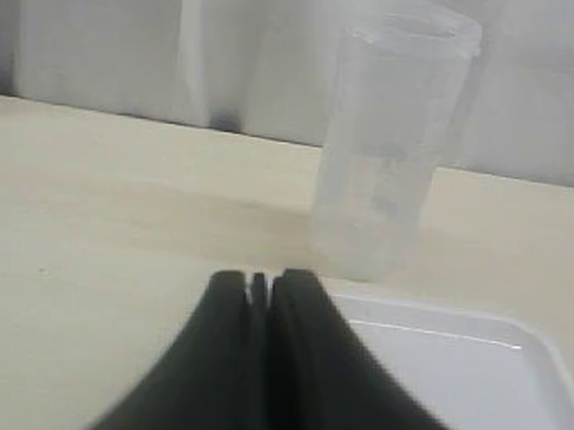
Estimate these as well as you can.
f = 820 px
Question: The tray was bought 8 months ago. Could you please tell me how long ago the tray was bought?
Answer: The tray was bought 8 months ago.

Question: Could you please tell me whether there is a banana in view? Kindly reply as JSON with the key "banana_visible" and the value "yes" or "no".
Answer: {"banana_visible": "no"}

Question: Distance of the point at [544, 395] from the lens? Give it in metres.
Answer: 0.466

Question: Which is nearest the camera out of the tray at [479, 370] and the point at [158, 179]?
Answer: tray at [479, 370]

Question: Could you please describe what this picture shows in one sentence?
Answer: A dark gripper reaches over a pale wooden surface holding a translucent plastic container and a whitish tray, with a light grey, sheet-like backdrop behind.

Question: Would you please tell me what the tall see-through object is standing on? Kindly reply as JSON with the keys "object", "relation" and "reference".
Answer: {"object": "translucent plastic container", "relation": "on", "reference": "pale wooden surface"}

